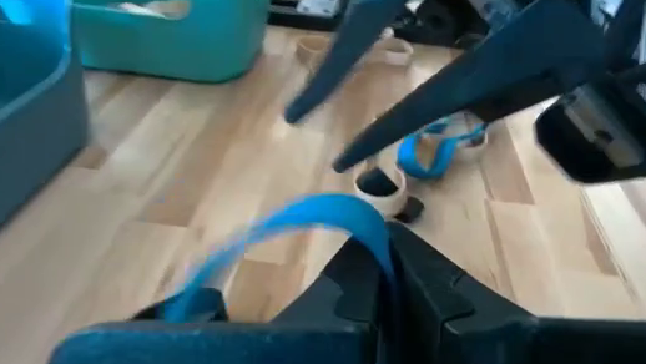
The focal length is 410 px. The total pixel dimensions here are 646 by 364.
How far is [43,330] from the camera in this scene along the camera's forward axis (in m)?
0.230

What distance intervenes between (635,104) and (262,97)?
0.344 metres

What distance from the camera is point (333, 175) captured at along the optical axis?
1.111 ft

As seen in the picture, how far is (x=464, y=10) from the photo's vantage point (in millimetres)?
151

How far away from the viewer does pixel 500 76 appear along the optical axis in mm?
115

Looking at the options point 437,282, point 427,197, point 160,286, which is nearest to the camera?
point 437,282

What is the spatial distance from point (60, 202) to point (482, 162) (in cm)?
34.2

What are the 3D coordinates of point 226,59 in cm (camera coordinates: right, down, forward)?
(-9.7, -12.4, 41.2)

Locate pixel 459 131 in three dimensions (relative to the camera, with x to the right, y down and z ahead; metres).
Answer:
(0.134, -0.050, 0.389)

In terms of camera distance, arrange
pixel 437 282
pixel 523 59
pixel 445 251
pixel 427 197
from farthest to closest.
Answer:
1. pixel 427 197
2. pixel 445 251
3. pixel 523 59
4. pixel 437 282

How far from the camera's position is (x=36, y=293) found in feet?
0.810

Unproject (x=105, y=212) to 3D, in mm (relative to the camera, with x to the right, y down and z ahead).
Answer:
(-154, 22, 296)

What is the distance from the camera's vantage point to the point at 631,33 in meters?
0.501

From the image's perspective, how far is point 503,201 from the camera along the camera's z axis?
0.326 m

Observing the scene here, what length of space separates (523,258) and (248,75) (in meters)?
0.335

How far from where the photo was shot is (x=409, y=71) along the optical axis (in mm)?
490

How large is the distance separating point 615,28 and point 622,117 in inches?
20.19

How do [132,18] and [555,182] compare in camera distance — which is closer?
[555,182]

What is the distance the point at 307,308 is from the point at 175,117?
1.188 feet

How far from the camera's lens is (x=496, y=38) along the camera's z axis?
0.114 metres

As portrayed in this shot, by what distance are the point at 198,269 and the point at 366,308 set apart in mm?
221

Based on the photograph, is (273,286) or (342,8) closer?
(273,286)

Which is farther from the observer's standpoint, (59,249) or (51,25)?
(51,25)
